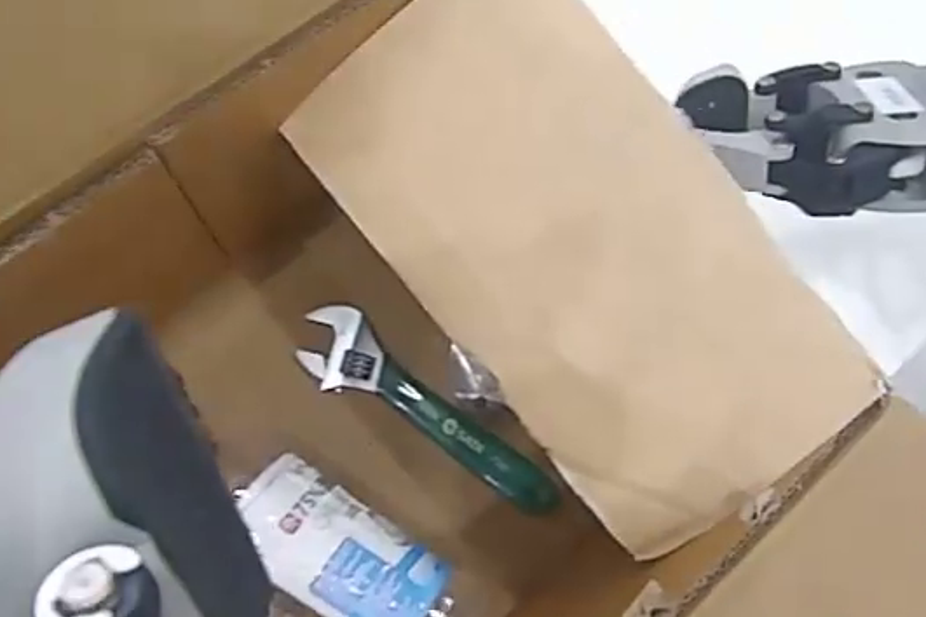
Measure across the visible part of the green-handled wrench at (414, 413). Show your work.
Real size ≈ 13.1 cm
Opposite edges: (332, 342), (527, 511)
Size in pixels = √((527 - 332)² + (511 - 342)²) = 258 px
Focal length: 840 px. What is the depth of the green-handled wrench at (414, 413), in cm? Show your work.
Distance from the camera = focal length × real size / size in pixels = 840 × 13.1 / 258 = 42.7 cm
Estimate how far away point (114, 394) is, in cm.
9.3
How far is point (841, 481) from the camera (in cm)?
29.2
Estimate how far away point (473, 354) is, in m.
0.33
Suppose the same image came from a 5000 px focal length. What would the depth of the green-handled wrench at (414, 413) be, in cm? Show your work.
Distance from the camera = focal length × real size / size in pixels = 5000 × 13.1 / 258 = 253.9 cm
